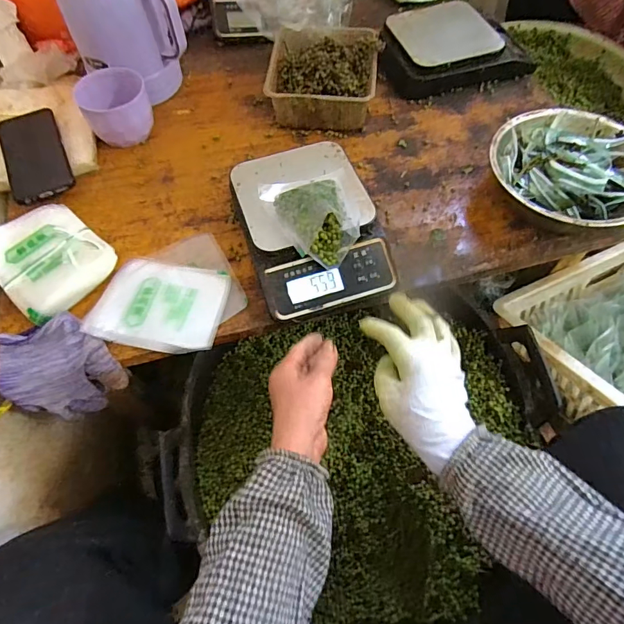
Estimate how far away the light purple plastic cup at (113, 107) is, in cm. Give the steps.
Edge pixels: (78, 107), (152, 107)
Physical size ≈ 10.3 cm
Size in pixels = 152 - 78 = 74 px
Focal length ≈ 440 px
Distance = focal length × physical size / size in pixels = 440 × 10.3 / 74 = 61.2 cm
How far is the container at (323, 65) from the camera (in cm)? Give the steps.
Edge pixels: (264, 79), (376, 79)
Physical size ≈ 16.4 cm
Size in pixels = 376 - 264 = 112 px
Distance = focal length × physical size / size in pixels = 440 × 16.4 / 112 = 64.4 cm
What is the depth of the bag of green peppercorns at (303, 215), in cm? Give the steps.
Edge pixels: (278, 184), (336, 267)
Physical size ≈ 11.0 cm
Size in pixels = √((336 - 278)² + (267 - 184)²) = 101 px
Distance = focal length × physical size / size in pixels = 440 × 11.0 / 101 = 47.9 cm
